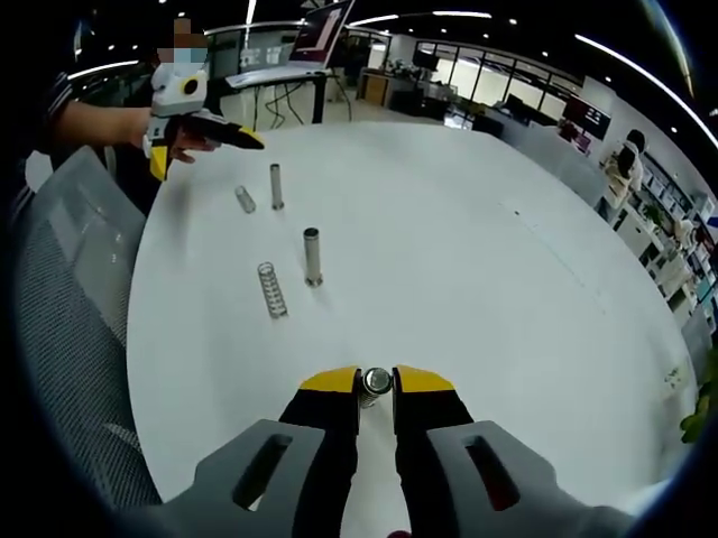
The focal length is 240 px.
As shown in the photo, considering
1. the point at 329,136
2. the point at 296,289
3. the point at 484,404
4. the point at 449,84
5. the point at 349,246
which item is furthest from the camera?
the point at 449,84

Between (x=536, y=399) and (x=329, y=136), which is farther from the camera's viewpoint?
(x=329, y=136)

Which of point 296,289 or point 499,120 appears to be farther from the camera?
point 499,120

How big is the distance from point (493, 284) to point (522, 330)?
0.206ft

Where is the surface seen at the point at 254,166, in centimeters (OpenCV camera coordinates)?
(-20.0, -17.4, 35.5)

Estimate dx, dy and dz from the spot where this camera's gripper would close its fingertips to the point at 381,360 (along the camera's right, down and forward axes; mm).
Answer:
(6, 10, 45)

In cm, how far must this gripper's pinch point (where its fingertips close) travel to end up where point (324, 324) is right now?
7.2

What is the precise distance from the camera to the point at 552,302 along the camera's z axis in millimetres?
235

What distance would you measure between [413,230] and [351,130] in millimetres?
413

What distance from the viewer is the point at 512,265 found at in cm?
26.9

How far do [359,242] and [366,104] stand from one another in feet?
15.992

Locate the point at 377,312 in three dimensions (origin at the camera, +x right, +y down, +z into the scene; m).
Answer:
(0.008, 0.039, 0.199)

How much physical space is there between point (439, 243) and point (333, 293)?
0.142 m

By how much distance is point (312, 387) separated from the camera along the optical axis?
83 mm

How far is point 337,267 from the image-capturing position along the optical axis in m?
0.227

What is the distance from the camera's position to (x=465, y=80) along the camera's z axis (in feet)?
12.562

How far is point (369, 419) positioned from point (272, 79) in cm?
66.6

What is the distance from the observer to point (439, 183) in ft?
1.278

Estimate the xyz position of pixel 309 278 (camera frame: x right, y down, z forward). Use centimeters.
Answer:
(-5.2, 1.1, 20.4)

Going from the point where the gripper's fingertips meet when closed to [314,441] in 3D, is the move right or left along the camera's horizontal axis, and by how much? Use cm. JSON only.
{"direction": "left", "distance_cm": 1.9}

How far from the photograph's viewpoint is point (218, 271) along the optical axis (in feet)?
0.662

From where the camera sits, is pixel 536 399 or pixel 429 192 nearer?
pixel 536 399

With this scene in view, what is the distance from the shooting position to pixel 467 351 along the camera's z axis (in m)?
0.183

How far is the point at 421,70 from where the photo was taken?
3464 mm

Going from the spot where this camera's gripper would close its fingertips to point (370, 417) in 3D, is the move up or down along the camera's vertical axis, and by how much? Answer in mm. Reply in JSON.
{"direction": "down", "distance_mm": 42}

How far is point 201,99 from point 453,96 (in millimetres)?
5532

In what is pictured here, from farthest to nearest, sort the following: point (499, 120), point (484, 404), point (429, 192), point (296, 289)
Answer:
point (499, 120), point (429, 192), point (296, 289), point (484, 404)
